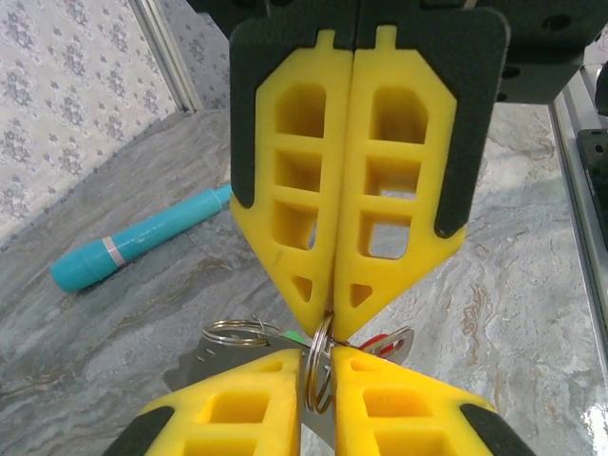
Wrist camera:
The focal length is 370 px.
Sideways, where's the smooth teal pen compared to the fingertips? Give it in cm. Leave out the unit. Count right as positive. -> -24.7
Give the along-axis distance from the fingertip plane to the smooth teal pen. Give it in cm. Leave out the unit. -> 27.8
